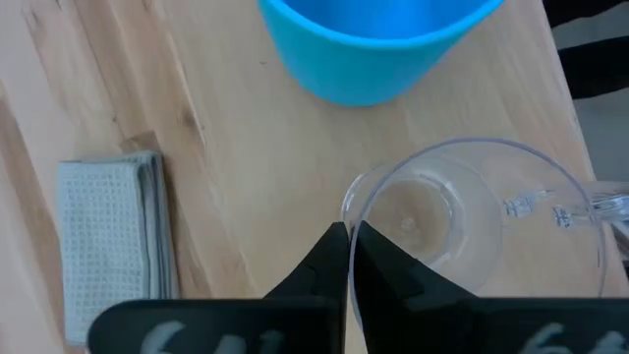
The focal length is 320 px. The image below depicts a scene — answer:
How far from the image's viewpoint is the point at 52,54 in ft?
1.065

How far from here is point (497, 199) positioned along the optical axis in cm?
17.3

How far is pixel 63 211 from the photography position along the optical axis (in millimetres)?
304

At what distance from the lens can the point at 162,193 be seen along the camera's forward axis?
1.011ft

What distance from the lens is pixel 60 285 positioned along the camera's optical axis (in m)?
0.327

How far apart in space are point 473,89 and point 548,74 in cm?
4.2

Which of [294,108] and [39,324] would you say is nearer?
[294,108]

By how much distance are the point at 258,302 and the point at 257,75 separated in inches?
6.20

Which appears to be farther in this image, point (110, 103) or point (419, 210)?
point (110, 103)

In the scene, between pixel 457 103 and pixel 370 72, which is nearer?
pixel 370 72

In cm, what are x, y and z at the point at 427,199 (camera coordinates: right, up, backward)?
(5.9, -1.0, -17.1)

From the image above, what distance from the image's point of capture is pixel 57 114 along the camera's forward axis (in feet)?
1.067

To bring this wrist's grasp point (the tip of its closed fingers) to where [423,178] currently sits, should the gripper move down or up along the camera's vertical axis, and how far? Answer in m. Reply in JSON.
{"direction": "up", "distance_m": 0.020}

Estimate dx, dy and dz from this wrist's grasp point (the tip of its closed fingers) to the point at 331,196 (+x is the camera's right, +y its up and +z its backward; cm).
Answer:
(-0.3, 1.0, -6.4)

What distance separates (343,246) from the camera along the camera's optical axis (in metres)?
0.085

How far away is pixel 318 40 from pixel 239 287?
29.4cm

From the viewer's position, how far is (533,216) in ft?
0.577

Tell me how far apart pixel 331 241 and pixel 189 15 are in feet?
0.516

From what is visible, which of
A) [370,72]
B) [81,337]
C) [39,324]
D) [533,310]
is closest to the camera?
[533,310]

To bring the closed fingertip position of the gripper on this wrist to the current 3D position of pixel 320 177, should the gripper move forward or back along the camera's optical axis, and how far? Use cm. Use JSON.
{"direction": "forward", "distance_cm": 6.4}

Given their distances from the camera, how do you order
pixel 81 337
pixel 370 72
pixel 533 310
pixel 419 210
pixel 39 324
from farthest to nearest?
pixel 39 324 > pixel 81 337 > pixel 419 210 > pixel 370 72 > pixel 533 310

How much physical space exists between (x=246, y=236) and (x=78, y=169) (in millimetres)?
169

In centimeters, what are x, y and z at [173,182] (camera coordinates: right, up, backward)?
(-14.8, -0.2, -32.5)

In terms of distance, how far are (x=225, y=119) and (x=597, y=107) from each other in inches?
47.64

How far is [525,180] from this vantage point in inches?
6.74

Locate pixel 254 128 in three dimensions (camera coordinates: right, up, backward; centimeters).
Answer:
(-3.5, 2.8, -17.4)

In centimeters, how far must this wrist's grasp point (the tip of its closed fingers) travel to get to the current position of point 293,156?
7.6
